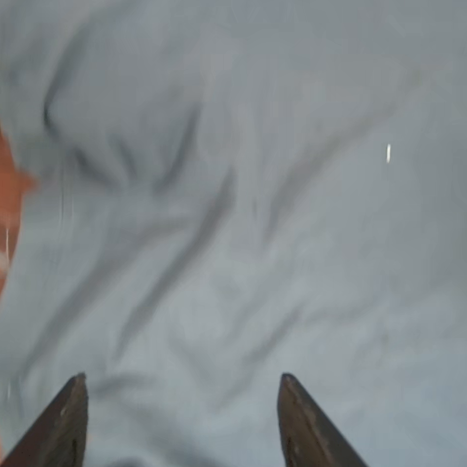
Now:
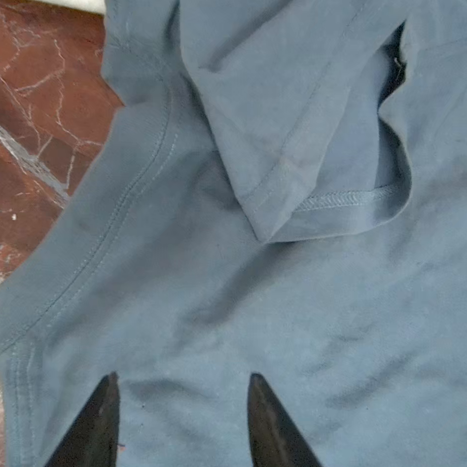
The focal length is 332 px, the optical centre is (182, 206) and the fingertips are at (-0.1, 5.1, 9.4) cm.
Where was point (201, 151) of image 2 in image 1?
[105, 200]
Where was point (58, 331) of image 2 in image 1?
[26, 363]
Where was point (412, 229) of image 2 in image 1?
[276, 216]
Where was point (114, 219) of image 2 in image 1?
[50, 270]
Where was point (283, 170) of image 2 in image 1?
[172, 199]
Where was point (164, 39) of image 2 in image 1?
[48, 129]
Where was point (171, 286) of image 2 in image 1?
[104, 307]
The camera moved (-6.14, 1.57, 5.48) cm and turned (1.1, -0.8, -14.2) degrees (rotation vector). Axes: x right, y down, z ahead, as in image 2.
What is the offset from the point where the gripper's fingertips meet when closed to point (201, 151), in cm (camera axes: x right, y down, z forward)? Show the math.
Match in image 1: (105, 200)
Lens distortion: small
Corrected for the turn = (105, 200) rotated by (-1.1, 0.8, 14.2) degrees = (113, 188)
Parallax in x = 113 − 201 = -88 px
Pixels from centre = 113 − 182 = -69 px
Depth = (focal length × move right − pixels from centre × move ahead) ÷ parallax = (332 × (-6.14) − (-69) × 5.48) ÷ (-88) = (-2038.48 − (-378.12)) ÷ (-88) = -1660.36 ÷ (-88) = 18.9 cm
Right of the camera ≈ 1.1 cm
Down from the camera ≈ -2.9 cm
Offset = (right, down, depth) − fingertips = (1.1, -2.9, 18.9) − (-0.1, 5.1, 9.4) = (1.2, -8.0, 9.5) cm
If I closed now, would that point be between the fingertips? no
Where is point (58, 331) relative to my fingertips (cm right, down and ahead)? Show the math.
Match in image 1: (26, 363)
Lens distortion: small
Corrected for the turn = (26, 363) rotated by (-1.1, 0.8, 14.2) degrees = (-4, 327)
Parallax in x = -4 − 58 = -62 px
Pixels from centre = -4 − 182 = -186 px
Depth = (focal length × move right − pixels from centre × move ahead) ÷ parallax = (332 × (-6.14) − (-186) × 5.48) ÷ (-62) = (-2038.48 − (-1019.28)) ÷ (-62) = -1019.2 ÷ (-62) = 16.4 cm
Right of the camera ≈ -6.2 cm
Down from the camera ≈ 5.8 cm
Offset = (right, down, depth) − fingertips = (-6.2, 5.8, 16.4) − (-0.1, 5.1, 9.4) = (-6.1, 0.7, 7.0) cm
If I closed now, would that point be between the fingertips? no
